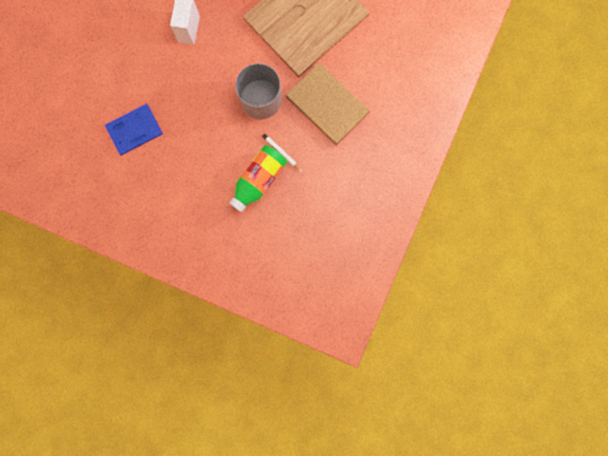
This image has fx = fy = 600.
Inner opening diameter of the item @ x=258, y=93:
8.2 centimeters
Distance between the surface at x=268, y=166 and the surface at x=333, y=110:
17.7 centimeters
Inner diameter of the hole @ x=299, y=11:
2.6 centimeters
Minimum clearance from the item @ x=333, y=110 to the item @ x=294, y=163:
8.1 centimeters
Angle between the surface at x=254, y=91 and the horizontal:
0°
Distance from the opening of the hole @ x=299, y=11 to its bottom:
0.5 centimeters
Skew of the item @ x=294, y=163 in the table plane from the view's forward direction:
47°
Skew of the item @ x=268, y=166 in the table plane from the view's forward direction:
35°
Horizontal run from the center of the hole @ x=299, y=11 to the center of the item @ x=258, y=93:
19.5 centimeters
